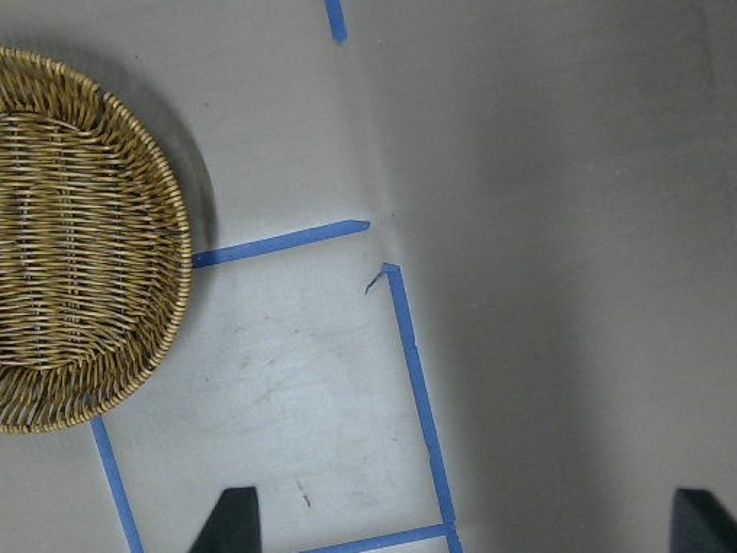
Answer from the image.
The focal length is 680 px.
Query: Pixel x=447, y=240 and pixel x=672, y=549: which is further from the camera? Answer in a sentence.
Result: The farther one is pixel x=447, y=240.
